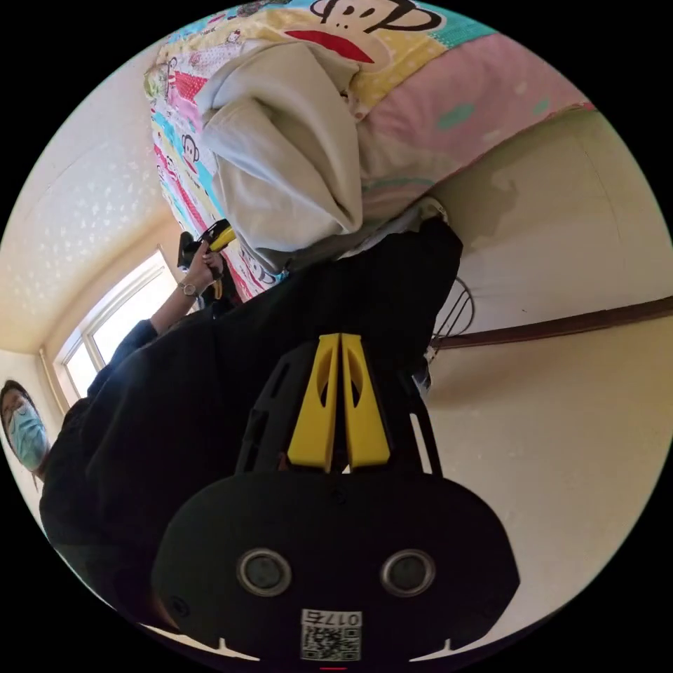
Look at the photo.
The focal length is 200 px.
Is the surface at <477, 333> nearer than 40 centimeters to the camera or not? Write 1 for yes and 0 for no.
0

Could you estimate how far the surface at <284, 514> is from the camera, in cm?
Around 3.9 centimeters

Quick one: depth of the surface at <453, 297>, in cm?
Around 71.8 centimeters

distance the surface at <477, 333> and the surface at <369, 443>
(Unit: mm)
Around 943 millimeters

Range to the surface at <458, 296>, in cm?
Around 69.9 centimeters

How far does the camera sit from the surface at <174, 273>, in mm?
Around 1541 millimeters

